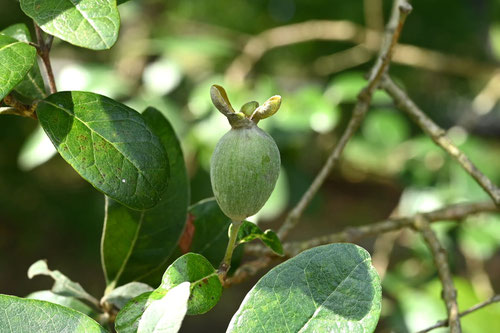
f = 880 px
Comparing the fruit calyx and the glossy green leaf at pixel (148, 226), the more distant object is the glossy green leaf.
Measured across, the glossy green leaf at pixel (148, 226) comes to 1 inch.
